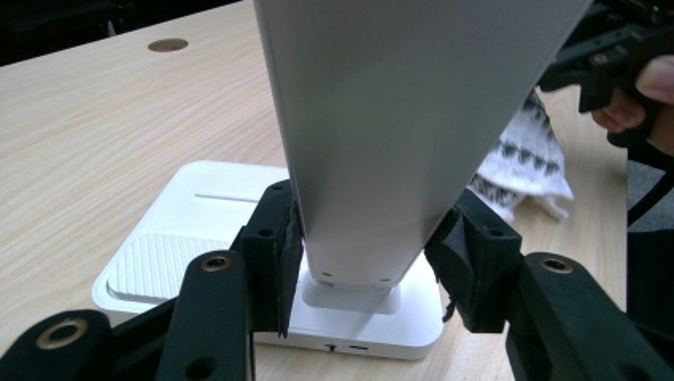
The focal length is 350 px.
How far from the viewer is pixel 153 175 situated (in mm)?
254

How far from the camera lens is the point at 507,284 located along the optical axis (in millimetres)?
77

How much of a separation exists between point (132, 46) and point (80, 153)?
0.237 meters

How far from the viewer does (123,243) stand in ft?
0.666

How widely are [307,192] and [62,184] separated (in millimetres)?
254

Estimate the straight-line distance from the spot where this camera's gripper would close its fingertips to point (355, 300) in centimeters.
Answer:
6.6

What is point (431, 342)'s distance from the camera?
0.496 ft

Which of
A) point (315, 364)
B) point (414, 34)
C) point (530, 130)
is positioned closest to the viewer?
point (414, 34)

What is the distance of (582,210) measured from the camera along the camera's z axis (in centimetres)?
24.5

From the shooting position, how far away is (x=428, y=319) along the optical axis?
0.161m

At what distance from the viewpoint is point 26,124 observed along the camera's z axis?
29.8 centimetres

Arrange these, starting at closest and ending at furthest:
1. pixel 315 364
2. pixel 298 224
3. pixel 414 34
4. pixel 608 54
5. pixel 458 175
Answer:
pixel 414 34 < pixel 458 175 < pixel 298 224 < pixel 315 364 < pixel 608 54

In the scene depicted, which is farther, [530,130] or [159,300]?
[530,130]

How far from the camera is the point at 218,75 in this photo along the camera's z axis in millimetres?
384

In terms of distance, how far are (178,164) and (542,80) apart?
10.00 inches

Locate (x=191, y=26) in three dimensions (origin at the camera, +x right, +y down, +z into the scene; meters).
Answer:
(-0.216, -0.245, 0.510)

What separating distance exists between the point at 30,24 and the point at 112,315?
1386 millimetres

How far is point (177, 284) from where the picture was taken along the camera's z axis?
17.0 cm

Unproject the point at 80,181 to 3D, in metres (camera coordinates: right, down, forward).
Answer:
(-0.185, -0.006, 0.246)

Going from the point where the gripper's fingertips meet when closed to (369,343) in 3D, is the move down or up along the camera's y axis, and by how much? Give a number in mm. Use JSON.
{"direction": "down", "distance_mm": 60}

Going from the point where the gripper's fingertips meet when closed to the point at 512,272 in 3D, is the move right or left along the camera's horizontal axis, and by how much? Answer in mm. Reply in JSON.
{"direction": "right", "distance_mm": 29}

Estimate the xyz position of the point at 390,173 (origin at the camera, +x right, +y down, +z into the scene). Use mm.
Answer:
(10, -3, 64)

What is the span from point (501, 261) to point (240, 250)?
2.25 inches

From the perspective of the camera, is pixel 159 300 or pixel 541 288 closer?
pixel 541 288

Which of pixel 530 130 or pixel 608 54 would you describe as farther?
pixel 530 130

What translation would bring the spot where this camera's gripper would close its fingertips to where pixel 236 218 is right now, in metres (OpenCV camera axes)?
(-0.074, 0.010, 0.106)
